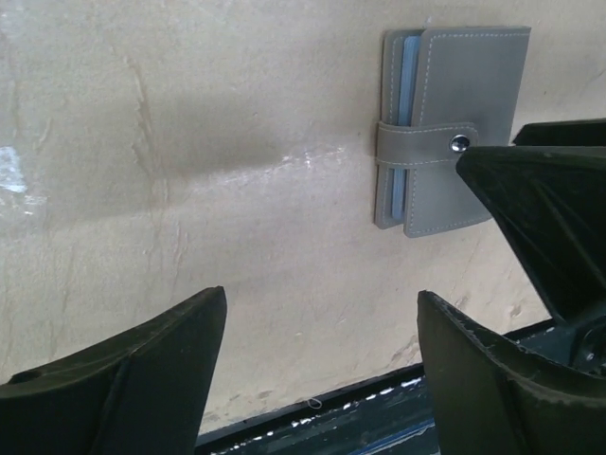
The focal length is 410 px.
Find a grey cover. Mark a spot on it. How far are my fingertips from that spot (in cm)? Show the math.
Where the fingertips would meet: at (319, 298), depth ≈ 14.8 cm
Grey cover: at (470, 56), depth ≈ 19.4 cm
Ahead = object depth − fingertip depth = 19.4 − 14.8 = 4.6 cm
Right of the fingertips ≈ 7.0 cm
Down from the fingertips ≈ -10.8 cm
Straight-line distance = √(ahead² + right² + down²) = √(4.6² + 7.0² + (-10.8)²) = 13.7 cm
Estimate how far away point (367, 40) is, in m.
0.185
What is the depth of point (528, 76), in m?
0.237
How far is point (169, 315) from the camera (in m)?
0.111
